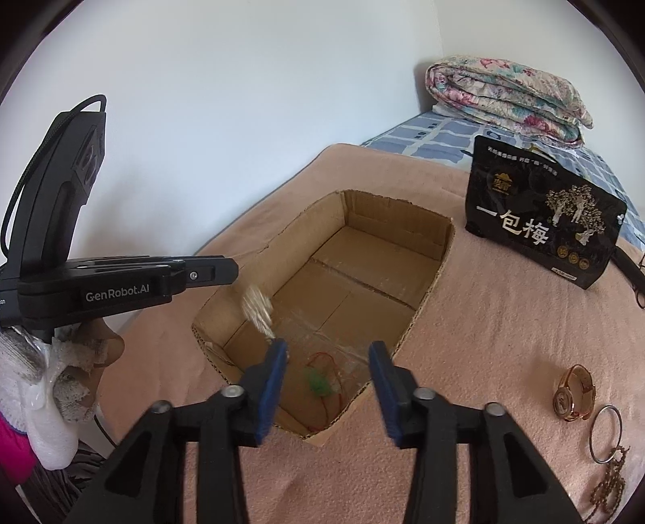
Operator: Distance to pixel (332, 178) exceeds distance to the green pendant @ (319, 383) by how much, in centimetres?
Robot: About 28.5 cm
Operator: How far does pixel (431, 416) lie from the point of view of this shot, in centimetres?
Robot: About 5.9 cm
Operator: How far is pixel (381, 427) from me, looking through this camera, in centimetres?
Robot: About 17.5 cm
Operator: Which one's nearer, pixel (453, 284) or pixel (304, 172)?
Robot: Pixel (453, 284)
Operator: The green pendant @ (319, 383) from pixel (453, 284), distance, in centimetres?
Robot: About 18.9 cm
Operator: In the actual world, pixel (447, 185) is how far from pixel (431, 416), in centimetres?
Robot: About 45.4 cm
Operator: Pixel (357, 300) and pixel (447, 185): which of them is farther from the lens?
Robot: Pixel (447, 185)
